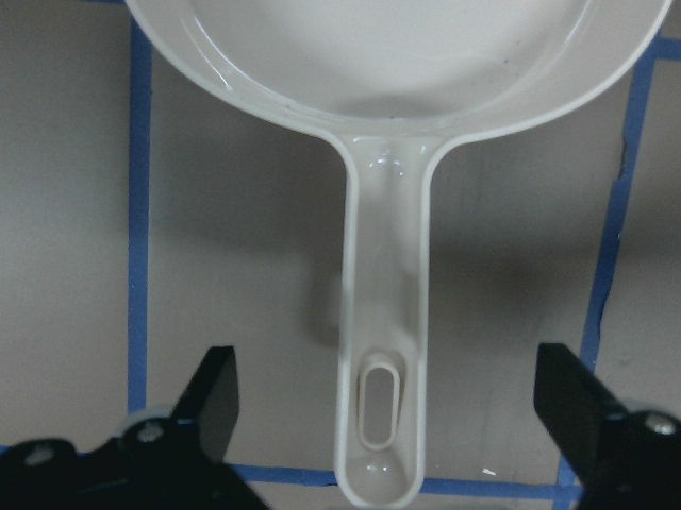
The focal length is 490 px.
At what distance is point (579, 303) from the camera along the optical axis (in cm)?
26.0

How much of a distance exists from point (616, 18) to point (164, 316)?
243mm

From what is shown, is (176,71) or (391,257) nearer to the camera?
(391,257)

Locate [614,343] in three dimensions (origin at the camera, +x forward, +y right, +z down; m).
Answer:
(0.262, 0.144, 0.048)

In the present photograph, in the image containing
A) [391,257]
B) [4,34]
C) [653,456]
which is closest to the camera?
[653,456]

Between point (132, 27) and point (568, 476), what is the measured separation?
1.072ft

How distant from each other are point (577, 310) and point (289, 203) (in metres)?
0.161

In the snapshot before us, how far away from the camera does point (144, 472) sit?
0.293 ft

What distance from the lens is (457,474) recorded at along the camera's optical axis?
267 mm

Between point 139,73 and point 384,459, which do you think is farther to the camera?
point 139,73

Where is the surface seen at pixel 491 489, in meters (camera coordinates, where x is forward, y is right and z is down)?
(0.269, 0.080, 0.129)

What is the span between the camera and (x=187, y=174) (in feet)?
0.810

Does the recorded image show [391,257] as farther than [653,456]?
Yes

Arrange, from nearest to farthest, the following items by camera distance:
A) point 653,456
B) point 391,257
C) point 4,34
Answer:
point 653,456 < point 391,257 < point 4,34

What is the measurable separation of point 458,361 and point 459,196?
8.8 cm

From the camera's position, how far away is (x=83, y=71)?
241 mm

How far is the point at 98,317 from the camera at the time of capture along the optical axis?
0.253 meters

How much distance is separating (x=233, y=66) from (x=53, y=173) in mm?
107

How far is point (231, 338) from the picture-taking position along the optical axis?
10.08 inches

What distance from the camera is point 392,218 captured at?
190 mm

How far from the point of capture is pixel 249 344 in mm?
257

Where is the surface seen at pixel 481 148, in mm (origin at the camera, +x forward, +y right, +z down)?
(250, 69, -54)

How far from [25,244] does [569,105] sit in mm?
258
